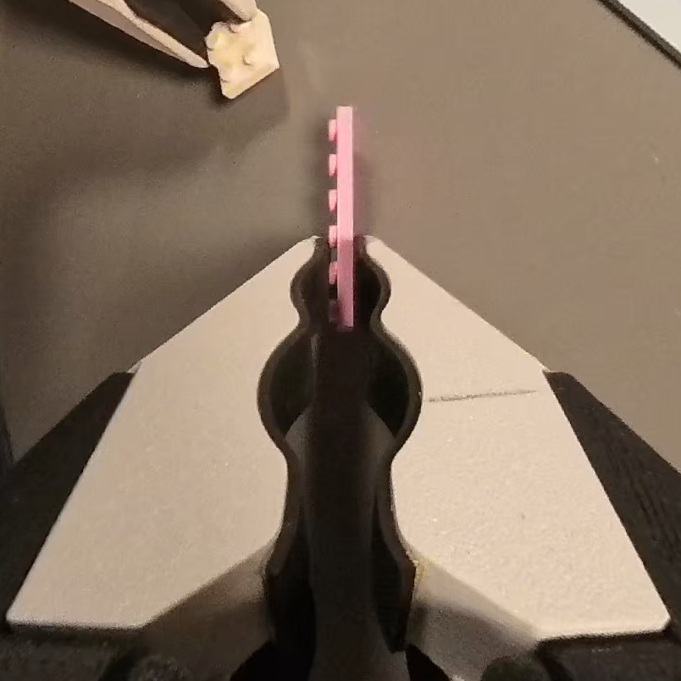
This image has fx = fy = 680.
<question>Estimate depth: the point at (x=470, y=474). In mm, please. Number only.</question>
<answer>81</answer>
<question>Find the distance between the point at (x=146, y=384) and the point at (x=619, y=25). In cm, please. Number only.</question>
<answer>10.8</answer>
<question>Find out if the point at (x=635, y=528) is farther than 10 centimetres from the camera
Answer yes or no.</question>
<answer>no</answer>
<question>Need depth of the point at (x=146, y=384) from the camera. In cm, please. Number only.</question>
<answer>9.4</answer>
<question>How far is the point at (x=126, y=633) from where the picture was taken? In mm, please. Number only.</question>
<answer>66</answer>
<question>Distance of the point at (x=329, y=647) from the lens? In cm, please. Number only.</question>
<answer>15.3</answer>
